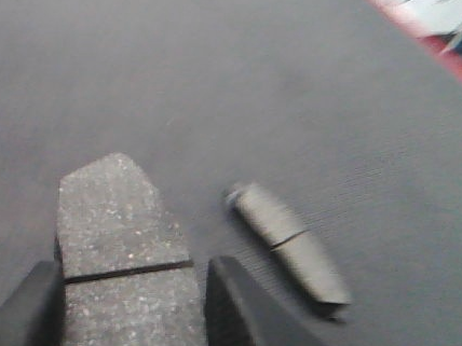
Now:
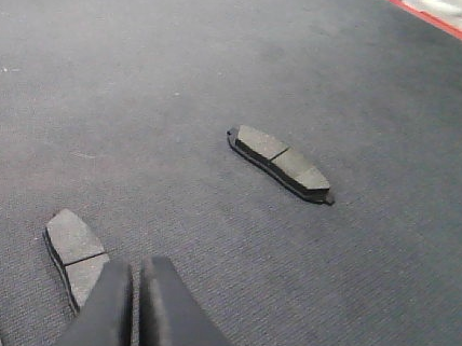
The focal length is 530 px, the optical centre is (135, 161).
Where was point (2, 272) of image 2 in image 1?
out of view
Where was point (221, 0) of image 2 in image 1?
[242, 3]
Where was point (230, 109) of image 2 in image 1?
[233, 153]
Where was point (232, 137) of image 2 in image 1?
[234, 199]
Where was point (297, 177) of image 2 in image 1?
[307, 275]
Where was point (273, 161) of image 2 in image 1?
[282, 246]
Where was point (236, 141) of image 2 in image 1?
[240, 207]
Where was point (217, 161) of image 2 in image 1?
[207, 228]
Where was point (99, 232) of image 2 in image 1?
hidden
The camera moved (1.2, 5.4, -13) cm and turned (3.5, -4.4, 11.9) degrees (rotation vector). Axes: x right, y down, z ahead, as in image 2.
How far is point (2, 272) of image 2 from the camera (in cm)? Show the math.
Same point in image 1: out of view, so can't triangulate
Estimated depth ~ 36.9 cm
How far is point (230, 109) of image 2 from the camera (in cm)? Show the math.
Same point in image 1: (233, 153)
Lens distortion: small
With the camera's turn undone = (233, 153) rotated by (-3.5, 4.4, -11.9) degrees = (275, 161)
Shift in y = 161 - 109 = 52 px
Pixels from centre = 161 - 161 = 0 px
Depth = (focal length * move down - pixels from centre * move ahead) / shift = (530 * 5.4 - 0 * (-13)) / 52 = (2862 - 0) / 52 = 2862 / 52 = 55.0 cm
